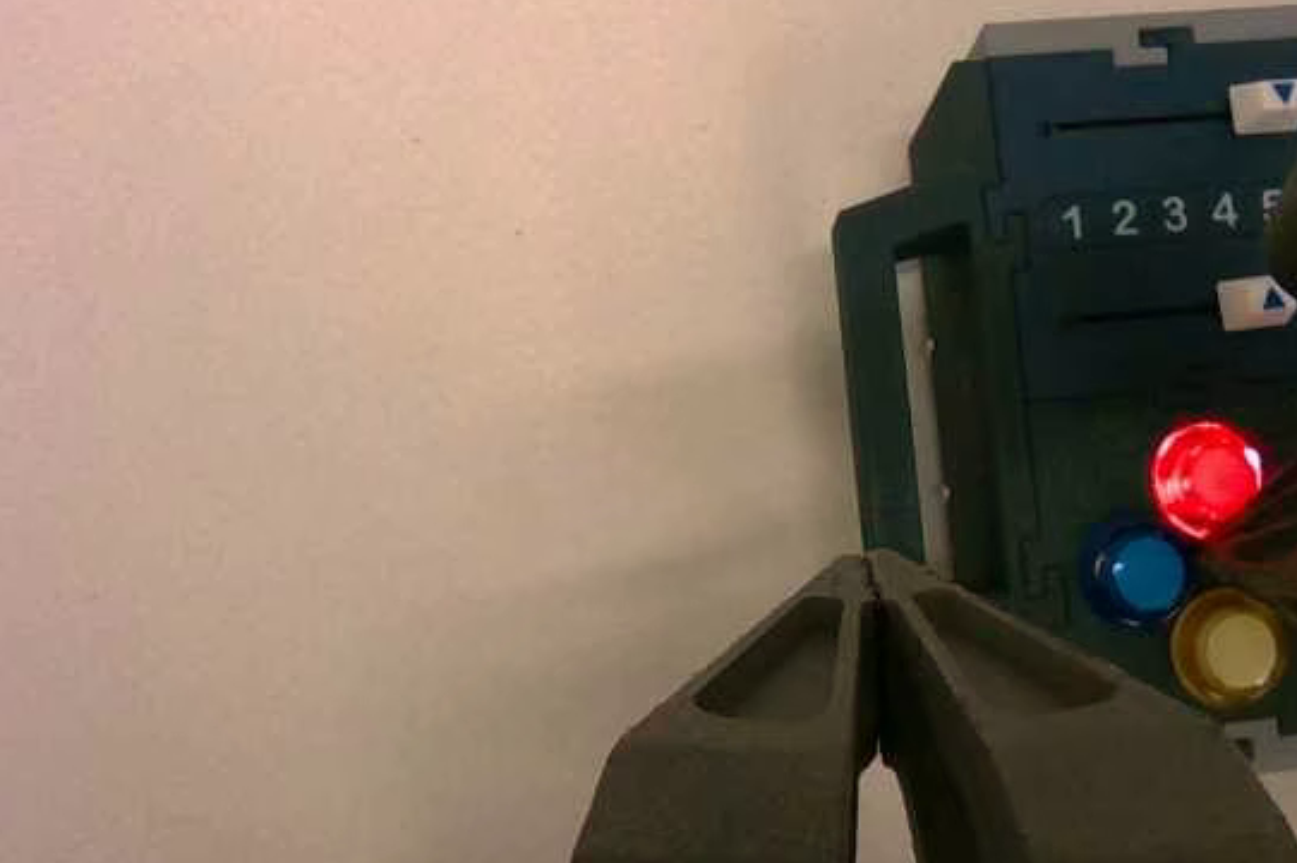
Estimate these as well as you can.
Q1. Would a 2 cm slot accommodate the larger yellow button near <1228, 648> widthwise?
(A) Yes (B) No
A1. B

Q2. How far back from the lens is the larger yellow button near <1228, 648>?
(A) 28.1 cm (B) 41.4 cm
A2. A

